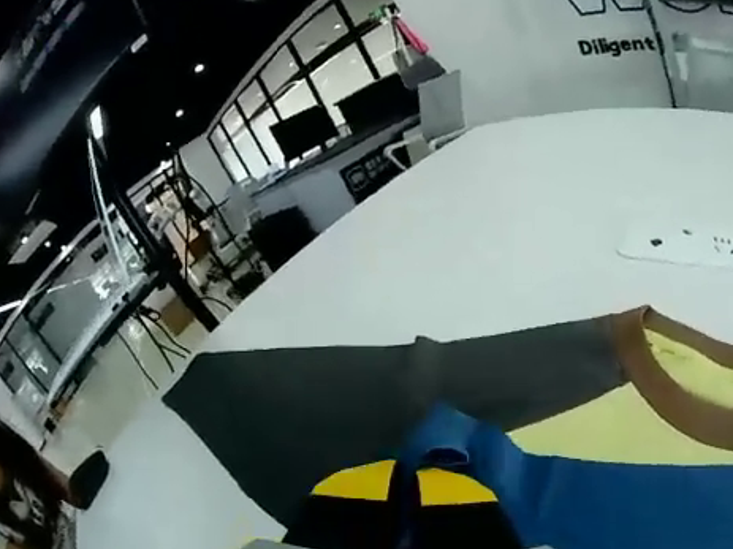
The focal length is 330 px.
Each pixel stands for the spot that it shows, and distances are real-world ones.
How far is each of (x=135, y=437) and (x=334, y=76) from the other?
413.5cm

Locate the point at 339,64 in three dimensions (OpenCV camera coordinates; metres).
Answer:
(-0.372, -2.491, 3.372)

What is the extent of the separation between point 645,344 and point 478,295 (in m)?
0.126

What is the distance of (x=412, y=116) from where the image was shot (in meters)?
2.231

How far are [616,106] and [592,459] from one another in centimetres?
242.7

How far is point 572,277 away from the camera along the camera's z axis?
19.8cm

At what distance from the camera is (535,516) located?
0.303 feet

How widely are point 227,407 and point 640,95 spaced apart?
2522 millimetres

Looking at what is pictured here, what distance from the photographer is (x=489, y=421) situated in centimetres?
14.3

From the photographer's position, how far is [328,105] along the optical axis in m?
3.864

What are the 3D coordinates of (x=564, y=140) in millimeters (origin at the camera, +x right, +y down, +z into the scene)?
(317, -234, 452)

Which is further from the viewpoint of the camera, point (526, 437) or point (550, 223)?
point (550, 223)

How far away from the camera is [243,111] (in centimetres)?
491.1

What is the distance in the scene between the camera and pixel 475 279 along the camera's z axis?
250 mm

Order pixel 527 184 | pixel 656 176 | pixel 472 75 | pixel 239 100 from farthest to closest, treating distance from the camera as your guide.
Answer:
pixel 239 100 > pixel 472 75 > pixel 527 184 > pixel 656 176

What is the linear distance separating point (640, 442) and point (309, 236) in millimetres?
2442

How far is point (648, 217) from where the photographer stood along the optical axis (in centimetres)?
20.4

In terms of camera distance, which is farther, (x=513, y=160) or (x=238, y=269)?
(x=238, y=269)

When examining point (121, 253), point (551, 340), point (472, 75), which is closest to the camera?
point (551, 340)

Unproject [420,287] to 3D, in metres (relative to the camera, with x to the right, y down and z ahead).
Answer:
(0.045, 0.011, 0.279)

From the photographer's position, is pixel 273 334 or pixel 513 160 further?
pixel 513 160

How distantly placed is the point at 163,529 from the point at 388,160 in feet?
7.288

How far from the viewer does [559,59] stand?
5.293ft
